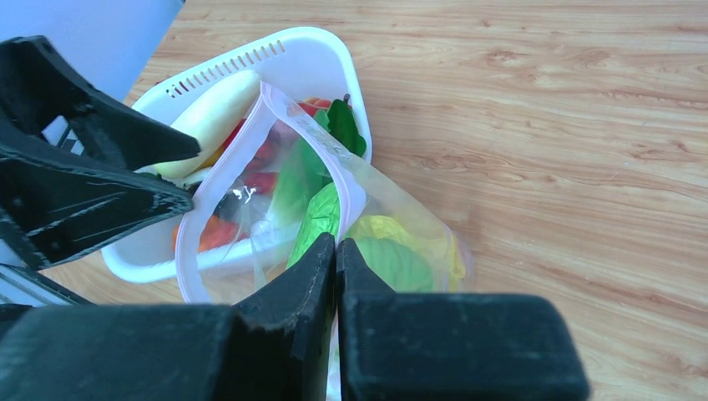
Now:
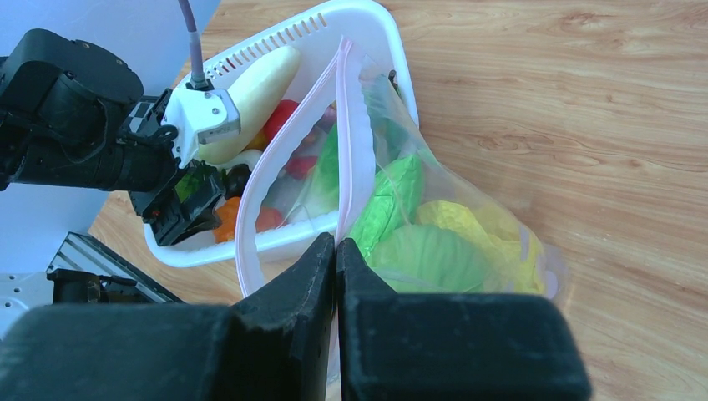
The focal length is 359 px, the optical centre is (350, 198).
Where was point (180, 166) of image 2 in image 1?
moved
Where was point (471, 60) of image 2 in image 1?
[413, 89]
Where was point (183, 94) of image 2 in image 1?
moved
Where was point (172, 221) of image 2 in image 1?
moved
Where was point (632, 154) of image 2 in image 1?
[548, 171]
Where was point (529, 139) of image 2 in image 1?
[465, 159]
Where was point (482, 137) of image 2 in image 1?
[424, 157]
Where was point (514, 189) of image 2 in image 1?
[454, 203]
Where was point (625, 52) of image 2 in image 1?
[539, 85]
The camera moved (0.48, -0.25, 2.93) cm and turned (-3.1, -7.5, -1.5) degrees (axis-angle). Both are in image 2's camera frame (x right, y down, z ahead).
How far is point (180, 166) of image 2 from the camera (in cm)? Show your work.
Same point in image 1: it moved, so can't triangulate
Depth by eye ≈ 33.5 cm
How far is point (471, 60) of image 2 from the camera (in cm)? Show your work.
Same point in image 1: (413, 89)
Lens distortion: small
Without the rotation = (413, 89) rotated by (3.1, 7.5, 1.5) degrees = (468, 66)
Parallax in y = 66 - 60 = 6 px, too small to triangulate
Depth by eye ≈ 49.7 cm
